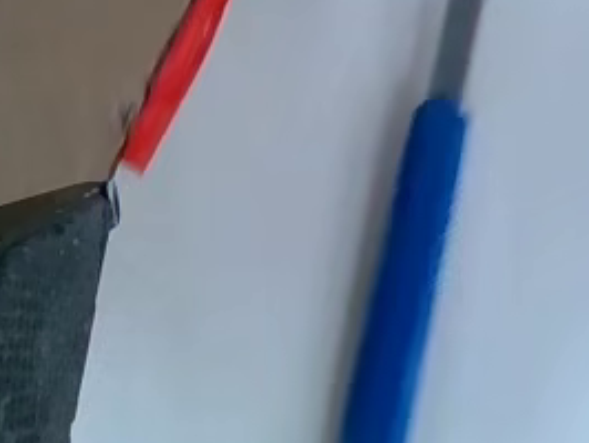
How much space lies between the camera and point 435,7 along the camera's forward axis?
208 mm

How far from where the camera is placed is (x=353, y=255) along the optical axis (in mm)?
199

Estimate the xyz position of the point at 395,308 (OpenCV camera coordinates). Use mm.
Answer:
(21, 18, 183)

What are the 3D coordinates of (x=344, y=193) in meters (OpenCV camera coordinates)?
(0.011, -0.007, 0.202)

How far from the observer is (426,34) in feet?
0.681

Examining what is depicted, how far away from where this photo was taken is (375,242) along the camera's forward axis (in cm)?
19.9

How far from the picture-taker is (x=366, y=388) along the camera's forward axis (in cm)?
18.1

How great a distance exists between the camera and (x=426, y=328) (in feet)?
0.610

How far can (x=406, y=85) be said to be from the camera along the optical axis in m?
0.206

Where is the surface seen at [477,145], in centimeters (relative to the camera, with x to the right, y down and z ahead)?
(4.3, -1.8, 20.3)

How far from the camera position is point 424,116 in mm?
194

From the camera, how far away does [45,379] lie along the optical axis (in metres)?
0.085
